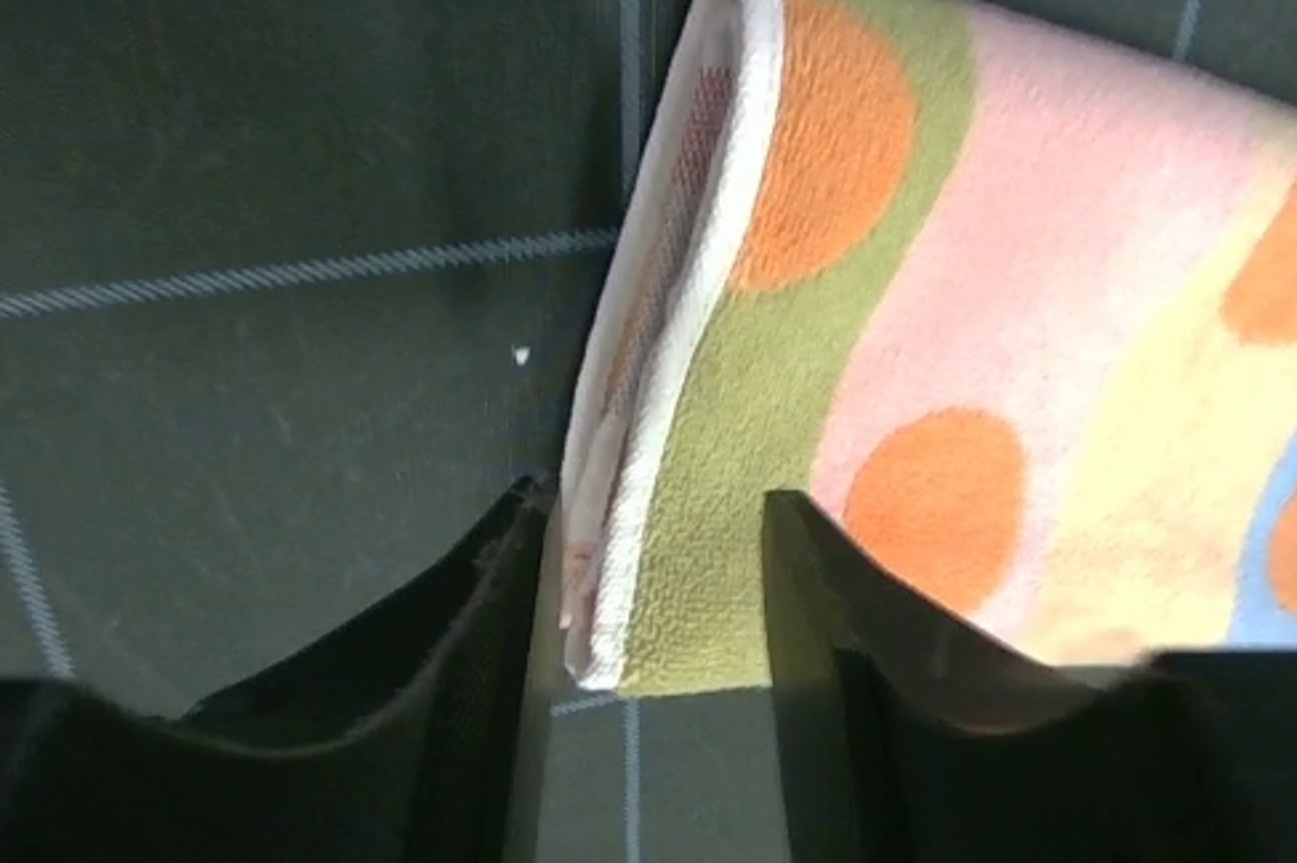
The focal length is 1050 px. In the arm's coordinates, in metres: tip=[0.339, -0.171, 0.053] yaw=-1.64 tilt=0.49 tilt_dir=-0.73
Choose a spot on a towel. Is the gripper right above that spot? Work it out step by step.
Towel: pixel (1146, 360)
Spot straight below the gripper: (629, 451)
Error right in the image ≈ 0.105 m
Error up in the image ≈ -0.005 m, after correcting for the viewing angle (in raw pixels, the point is above the landing spot)
Image right, in the arm's axes = (cos(yaw), sin(yaw)) = (cos(-1.64), sin(-1.64)) = (-0.069, -0.998)
Image up, in the arm's axes = (-sin(yaw), cos(yaw)) = (0.998, -0.069)
Move = error right × image right + error up × image up = 0.105 × (-0.069, -0.998) + (-0.005) × (0.998, -0.069) = (-0.012, -0.104) m
Target = tip + move = (0.339, -0.171) + (-0.012, -0.104) = (0.327, -0.275) m
Length of the move = √((-0.012)² + (-0.104)²) = 0.105 m
Lined up (within 0.02 m)? 0.105 ≥ 0.02, so no
